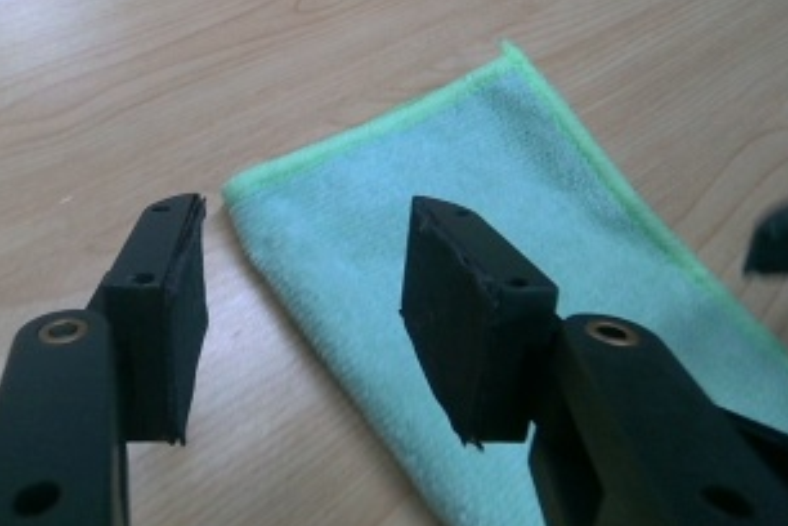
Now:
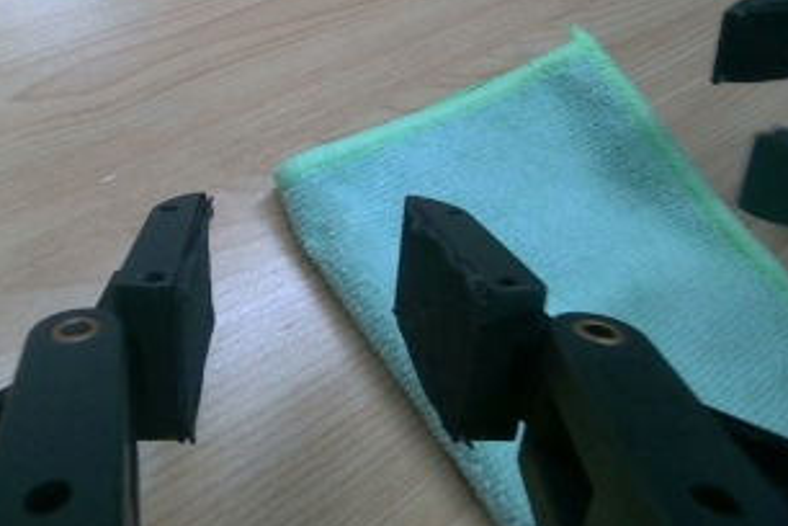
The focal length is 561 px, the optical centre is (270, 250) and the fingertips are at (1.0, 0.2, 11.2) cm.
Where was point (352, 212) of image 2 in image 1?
[294, 224]
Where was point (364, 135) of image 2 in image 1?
[307, 150]
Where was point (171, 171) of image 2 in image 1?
[125, 191]
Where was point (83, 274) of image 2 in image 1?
[42, 292]
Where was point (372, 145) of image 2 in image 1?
[313, 160]
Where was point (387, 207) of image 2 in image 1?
[328, 218]
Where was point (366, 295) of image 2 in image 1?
[307, 301]
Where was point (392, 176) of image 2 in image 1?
[333, 189]
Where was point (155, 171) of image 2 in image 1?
[110, 191]
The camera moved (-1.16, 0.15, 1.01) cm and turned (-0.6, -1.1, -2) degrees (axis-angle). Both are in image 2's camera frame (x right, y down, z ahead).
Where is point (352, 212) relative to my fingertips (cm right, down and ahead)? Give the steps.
In image 1: (294, 224)
Lens distortion: small
Without the rotation = (294, 224) rotated by (0.6, 1.1, 2) degrees = (306, 219)
Shift in x = 306 - 352 = -46 px
Pixels from centre = 306 - 270 = 36 px
Depth = (focal length * move right - pixels from centre * move ahead) / shift = (561 * (-1.16) - 36 * 1.01) / (-46) = (-650.76 - 36.36) / (-46) = -687.12 / (-46) = 14.9 cm
Right of the camera = (x - centre x) * depth / focal length = (352 - 270) * 14.9 / 561 = 2.2 cm
Down from the camera = (y - centre y) * depth / focal length = (212 - 250) * 14.9 / 561 = -1.0 cm
From the fingertips = (right, down, depth) - fingertips = (2.2, -1.0, 14.9) - (1.0, 0.2, 11.2) = (1.2, -1.2, 3.7) cm
Between the fingers? no
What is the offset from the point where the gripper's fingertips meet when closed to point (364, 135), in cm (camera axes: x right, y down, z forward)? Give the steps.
In image 1: (307, 150)
Lens distortion: small
Without the rotation = (307, 150) rotated by (0.6, 1.1, 2) degrees = (321, 145)
Shift in x = 321 - 364 = -43 px
Pixels from centre = 321 - 270 = 51 px
Depth = (focal length * move right - pixels from centre * move ahead) / shift = (561 * (-1.16) - 51 * 1.01) / (-43) = (-650.76 - 51.51) / (-43) = -702.27 / (-43) = 16.3 cm
Right of the camera = (x - centre x) * depth / focal length = (364 - 270) * 16.3 / 561 = 2.7 cm
Down from the camera = (y - centre y) * depth / focal length = (135 - 250) * 16.3 / 561 = -3.3 cm
From the fingertips = (right, down, depth) - fingertips = (2.7, -3.3, 16.3) - (1.0, 0.2, 11.2) = (1.7, -3.5, 5.1) cm
Between the fingers? no
